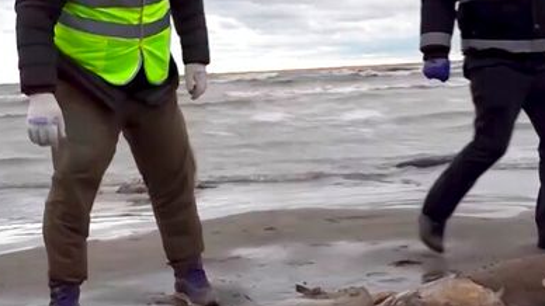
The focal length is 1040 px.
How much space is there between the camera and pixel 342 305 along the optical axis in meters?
4.41

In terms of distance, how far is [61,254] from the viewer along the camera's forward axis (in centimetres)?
466

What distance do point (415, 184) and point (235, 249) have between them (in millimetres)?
4207

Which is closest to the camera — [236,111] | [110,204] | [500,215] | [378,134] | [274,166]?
[500,215]

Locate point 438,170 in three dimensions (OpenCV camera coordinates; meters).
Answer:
(1.93, 0.20, 12.03)

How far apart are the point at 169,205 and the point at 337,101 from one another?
21.0 m

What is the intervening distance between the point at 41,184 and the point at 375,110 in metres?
11.0

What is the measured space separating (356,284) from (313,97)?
2338cm

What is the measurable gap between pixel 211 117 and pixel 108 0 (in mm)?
17323

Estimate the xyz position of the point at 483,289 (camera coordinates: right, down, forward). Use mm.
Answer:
(951, 616, 4680)

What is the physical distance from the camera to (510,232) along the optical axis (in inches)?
272

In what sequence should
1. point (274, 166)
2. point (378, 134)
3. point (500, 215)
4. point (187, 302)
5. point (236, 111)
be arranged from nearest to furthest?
point (187, 302)
point (500, 215)
point (274, 166)
point (378, 134)
point (236, 111)

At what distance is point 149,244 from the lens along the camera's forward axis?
708 cm

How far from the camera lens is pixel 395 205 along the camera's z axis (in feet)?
28.5

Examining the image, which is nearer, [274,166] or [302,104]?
[274,166]

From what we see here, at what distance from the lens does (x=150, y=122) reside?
4820 mm

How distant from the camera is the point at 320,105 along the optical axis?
80.4 ft

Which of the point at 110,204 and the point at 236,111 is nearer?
the point at 110,204

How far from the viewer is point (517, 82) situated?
5.86m

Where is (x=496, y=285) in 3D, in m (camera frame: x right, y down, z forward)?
(1.01, 0.60, 4.71)

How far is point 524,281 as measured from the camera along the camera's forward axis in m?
4.75

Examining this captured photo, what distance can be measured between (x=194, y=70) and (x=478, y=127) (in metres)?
1.83

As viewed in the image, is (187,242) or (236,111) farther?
(236,111)
